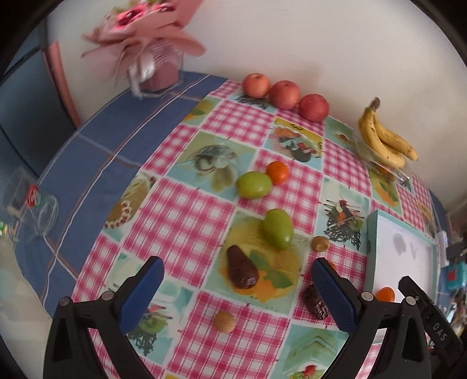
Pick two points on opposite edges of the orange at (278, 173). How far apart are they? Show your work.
Physical size ≈ 3.5 cm
Opposite edges: (271, 162), (284, 181)
Size in pixels = sqrt((284 - 271)^2 + (181 - 162)^2) = 23 px
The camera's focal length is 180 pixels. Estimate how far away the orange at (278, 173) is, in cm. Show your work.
Depth = focal length * physical size / size in pixels = 180 * 3.5 / 23 = 27.4 cm
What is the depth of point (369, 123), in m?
0.274
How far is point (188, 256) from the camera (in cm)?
21.2
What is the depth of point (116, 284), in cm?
17.9
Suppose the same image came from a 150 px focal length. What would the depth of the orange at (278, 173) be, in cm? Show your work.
Depth = focal length * physical size / size in pixels = 150 * 3.5 / 23 = 22.8 cm
